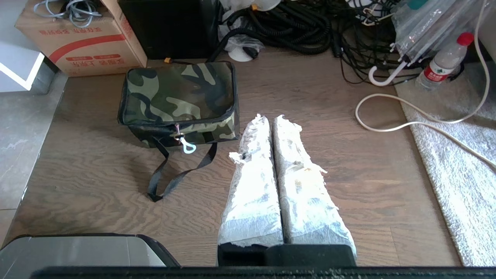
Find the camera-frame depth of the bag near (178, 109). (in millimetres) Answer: I'd say 663 mm.
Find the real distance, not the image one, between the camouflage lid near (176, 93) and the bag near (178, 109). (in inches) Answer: Close to 1.9 in.
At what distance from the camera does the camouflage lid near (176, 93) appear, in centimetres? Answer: 67.7 cm, roughly.
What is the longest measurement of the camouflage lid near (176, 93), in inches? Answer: I make the camouflage lid near (176, 93) about 12.1 in.
